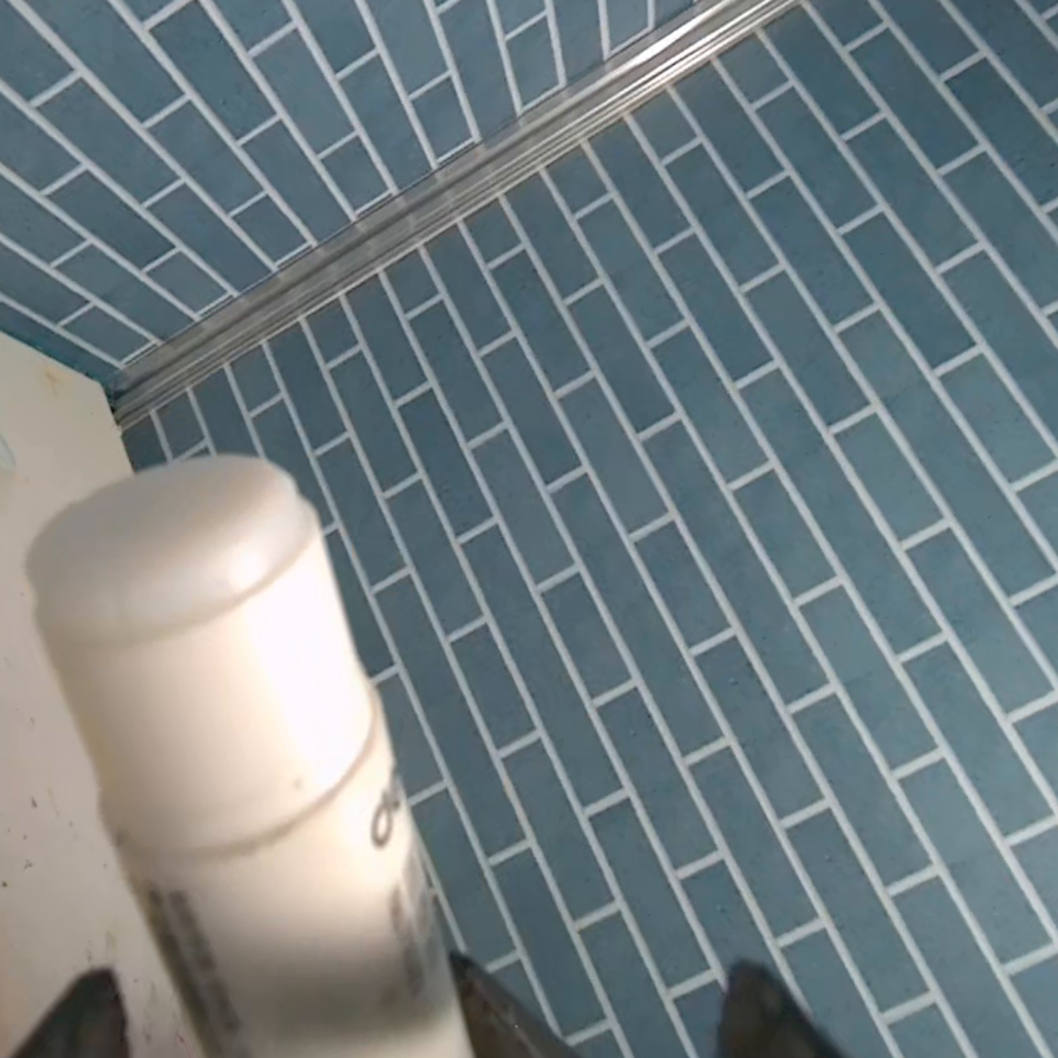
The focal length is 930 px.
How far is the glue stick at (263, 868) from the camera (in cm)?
7.5
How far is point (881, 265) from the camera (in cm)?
71.4
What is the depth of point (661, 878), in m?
0.671
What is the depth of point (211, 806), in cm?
7.0
